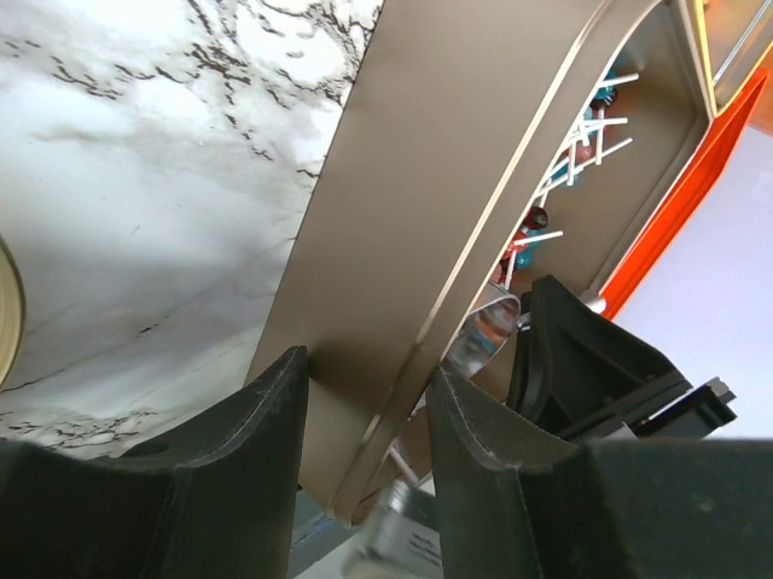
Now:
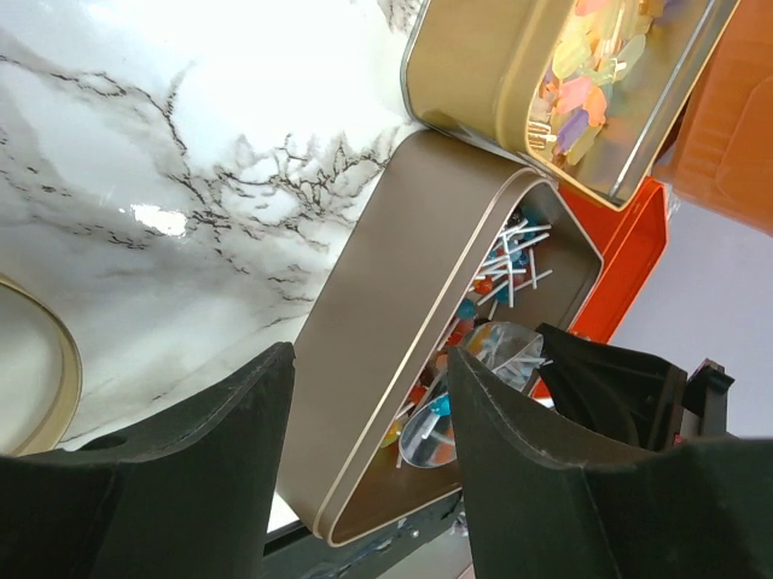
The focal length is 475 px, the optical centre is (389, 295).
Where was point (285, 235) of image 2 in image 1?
[323, 107]
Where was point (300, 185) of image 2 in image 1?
[349, 28]
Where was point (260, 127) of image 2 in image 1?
out of view
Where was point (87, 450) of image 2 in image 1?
on the gripper
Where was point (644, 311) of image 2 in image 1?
hidden
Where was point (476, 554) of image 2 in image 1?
on the gripper
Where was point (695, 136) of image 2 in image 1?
out of view
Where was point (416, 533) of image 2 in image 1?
hidden
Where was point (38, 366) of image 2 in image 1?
out of view
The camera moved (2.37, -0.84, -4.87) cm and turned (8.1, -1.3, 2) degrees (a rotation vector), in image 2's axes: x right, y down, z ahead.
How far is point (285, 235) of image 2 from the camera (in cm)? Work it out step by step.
Match in image 1: (323, 107)
Lens distortion: small
Corrected for the turn = (323, 107) rotated by (-8.1, 1.3, -2) degrees = (332, 184)
Shift in y = 184 − 235 = -51 px
Pixels from centre = 184 − 295 = -111 px
Depth = (focal length × move down − pixels from centre × move ahead) ÷ shift = (475 × (-0.84) − (-111) × (-4.87)) ÷ (-51) = (-399 − 540.57) ÷ (-51) = -939.57 ÷ (-51) = 18.4 cm
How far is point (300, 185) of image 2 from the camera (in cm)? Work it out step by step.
Match in image 1: (349, 28)
Lens distortion: small
Corrected for the turn = (349, 28) rotated by (-8.1, 1.3, -2) degrees = (355, 112)
Shift in y = 112 − 185 = -73 px
Pixels from centre = 112 − 295 = -183 px
Depth = (focal length × move down − pixels from centre × move ahead) ÷ shift = (475 × (-0.84) − (-183) × (-4.87)) ÷ (-73) = (-399 − 891.21) ÷ (-73) = -1290.21 ÷ (-73) = 17.7 cm
